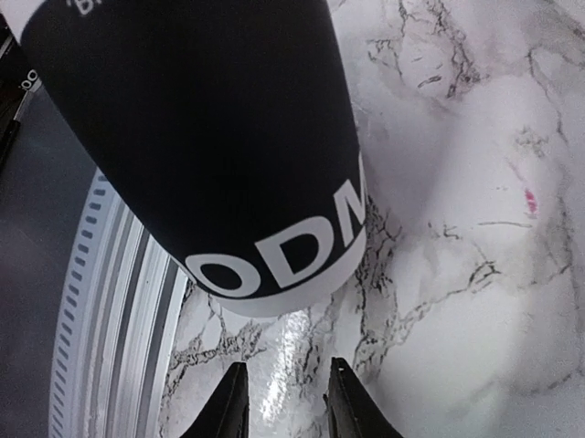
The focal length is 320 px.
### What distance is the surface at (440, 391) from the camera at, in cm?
9.4 cm

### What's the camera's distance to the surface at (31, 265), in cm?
23.2 cm

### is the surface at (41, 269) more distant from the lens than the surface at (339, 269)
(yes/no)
yes

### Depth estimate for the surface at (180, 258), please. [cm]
7.7 cm

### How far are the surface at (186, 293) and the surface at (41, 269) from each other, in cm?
18.6 cm

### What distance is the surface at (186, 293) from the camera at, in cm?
14.7 cm

